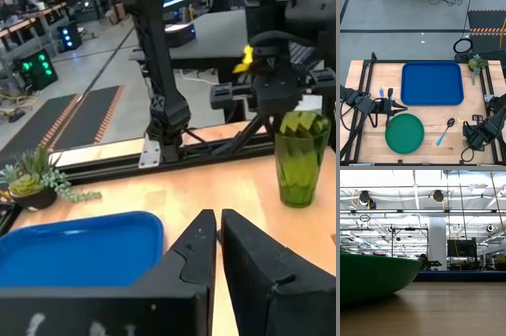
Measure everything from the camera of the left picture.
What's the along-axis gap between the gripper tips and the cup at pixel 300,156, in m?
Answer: 0.365 metres
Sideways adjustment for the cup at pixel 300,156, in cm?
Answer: right by 16.2 centimetres
